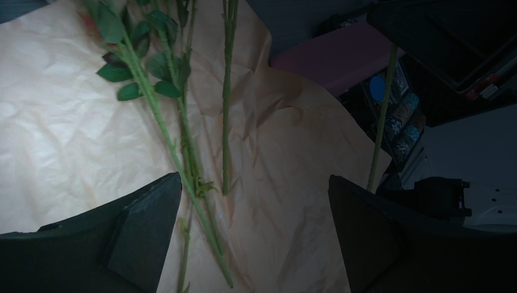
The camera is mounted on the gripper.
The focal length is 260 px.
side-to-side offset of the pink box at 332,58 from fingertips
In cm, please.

right by 10.5

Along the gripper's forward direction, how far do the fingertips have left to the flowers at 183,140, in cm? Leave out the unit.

11.3

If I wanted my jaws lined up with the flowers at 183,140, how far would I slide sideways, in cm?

left by 8.0

